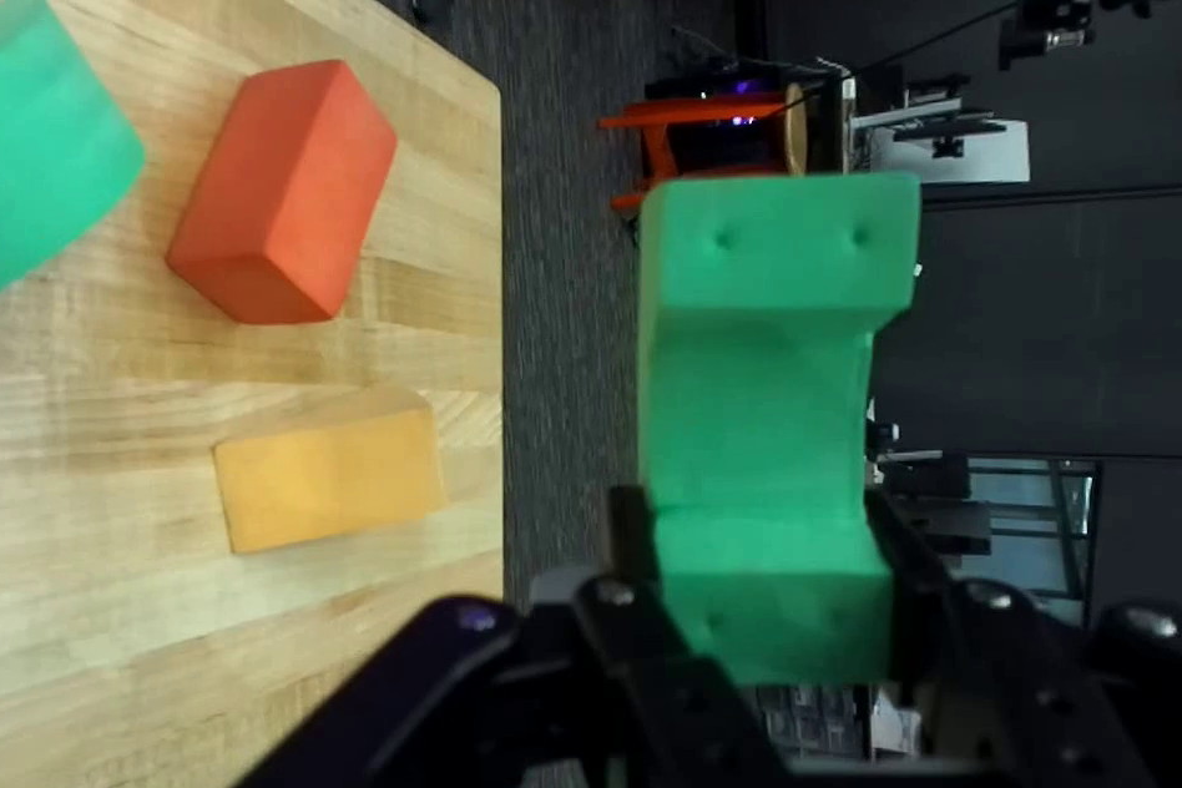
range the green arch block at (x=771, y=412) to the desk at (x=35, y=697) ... 20.0 cm
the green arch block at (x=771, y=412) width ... 3.8 cm
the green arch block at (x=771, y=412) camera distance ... 15.1 cm
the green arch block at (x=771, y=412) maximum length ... 7.9 cm
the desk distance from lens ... 23.1 cm
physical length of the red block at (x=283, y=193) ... 8.5 cm
